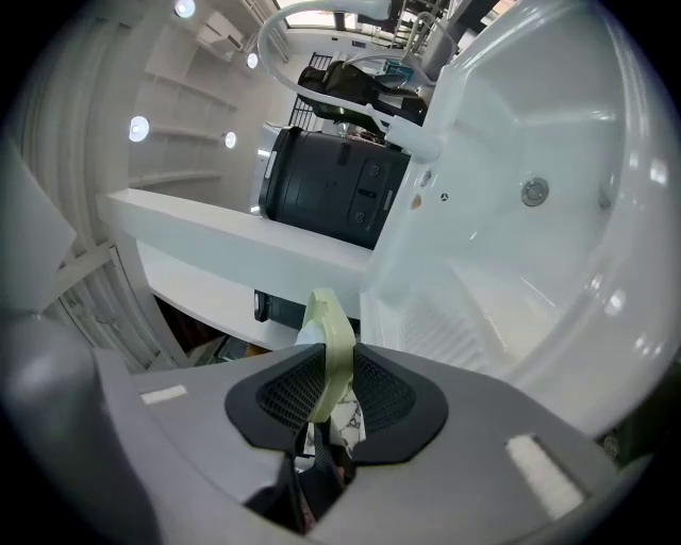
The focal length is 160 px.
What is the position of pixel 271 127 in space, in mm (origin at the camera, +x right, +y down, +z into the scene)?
(-2022, -4121, 3608)

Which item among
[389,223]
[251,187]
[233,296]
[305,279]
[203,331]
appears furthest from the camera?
[251,187]

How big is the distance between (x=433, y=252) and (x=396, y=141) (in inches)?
9.57

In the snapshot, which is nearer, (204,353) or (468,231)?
(468,231)

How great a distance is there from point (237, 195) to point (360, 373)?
569.1 centimetres

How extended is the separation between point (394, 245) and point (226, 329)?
4.775 feet

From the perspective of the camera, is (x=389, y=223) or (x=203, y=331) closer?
(x=389, y=223)

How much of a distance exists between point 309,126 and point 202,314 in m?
4.944

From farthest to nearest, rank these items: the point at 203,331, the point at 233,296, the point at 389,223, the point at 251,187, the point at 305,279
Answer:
the point at 251,187 > the point at 203,331 > the point at 233,296 > the point at 305,279 > the point at 389,223

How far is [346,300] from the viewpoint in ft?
1.892

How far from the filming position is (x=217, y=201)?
167.65 inches

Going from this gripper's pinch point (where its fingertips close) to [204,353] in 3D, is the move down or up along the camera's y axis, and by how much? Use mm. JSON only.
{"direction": "down", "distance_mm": 1460}

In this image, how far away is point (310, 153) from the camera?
0.662 m

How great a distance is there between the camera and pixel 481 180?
9.14 inches

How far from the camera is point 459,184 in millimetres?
255

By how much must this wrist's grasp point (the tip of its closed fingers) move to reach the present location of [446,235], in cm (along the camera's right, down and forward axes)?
(22.3, -12.0, 18.9)

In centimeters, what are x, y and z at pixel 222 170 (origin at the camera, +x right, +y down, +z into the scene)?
(-369.3, -304.7, 392.8)

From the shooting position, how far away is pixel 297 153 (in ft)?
2.171

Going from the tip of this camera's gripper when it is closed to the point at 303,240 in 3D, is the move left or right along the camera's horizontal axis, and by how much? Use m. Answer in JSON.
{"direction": "left", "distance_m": 0.136}

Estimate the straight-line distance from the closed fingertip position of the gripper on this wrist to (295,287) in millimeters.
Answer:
487

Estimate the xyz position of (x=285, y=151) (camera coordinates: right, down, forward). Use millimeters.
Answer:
(-261, -549, 642)

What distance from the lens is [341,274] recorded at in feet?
1.730

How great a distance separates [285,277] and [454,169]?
22.01 inches

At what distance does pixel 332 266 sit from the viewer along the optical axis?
0.518 m

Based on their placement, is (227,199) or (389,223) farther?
(227,199)

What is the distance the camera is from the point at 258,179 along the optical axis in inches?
161.92

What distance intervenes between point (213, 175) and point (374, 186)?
5934mm
